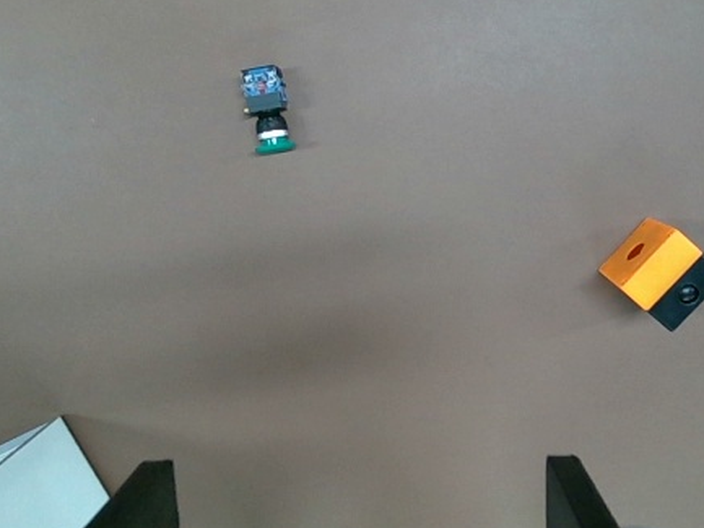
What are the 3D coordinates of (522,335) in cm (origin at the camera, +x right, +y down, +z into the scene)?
(17.5, 7.3, 63.7)

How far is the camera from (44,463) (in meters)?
0.648

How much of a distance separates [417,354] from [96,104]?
1.326 feet

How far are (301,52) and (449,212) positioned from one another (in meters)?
0.209

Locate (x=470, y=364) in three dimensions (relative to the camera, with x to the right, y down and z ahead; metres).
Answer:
(0.124, 0.104, 0.650)

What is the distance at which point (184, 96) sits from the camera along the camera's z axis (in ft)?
2.027

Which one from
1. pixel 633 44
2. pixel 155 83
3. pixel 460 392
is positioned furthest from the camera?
pixel 460 392

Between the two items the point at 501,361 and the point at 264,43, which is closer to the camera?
the point at 264,43

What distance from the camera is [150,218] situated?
2.129ft

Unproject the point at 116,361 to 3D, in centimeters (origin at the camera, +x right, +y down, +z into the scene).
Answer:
(-24.7, 10.2, 68.7)

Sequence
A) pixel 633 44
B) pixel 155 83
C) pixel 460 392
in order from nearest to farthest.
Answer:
pixel 633 44 → pixel 155 83 → pixel 460 392

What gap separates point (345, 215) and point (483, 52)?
205 mm

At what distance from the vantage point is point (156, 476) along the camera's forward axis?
0.483ft

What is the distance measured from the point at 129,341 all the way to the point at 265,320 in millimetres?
147

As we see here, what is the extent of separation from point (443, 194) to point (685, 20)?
0.913ft

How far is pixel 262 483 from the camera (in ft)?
2.309

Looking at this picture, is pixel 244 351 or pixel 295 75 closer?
pixel 295 75

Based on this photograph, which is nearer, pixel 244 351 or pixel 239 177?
pixel 239 177

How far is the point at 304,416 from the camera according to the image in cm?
68.1

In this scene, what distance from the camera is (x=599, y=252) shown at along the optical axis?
0.609 metres

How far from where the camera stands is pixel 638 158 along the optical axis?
0.585m

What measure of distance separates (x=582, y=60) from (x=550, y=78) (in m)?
0.034

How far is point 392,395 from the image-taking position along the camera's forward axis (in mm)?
666
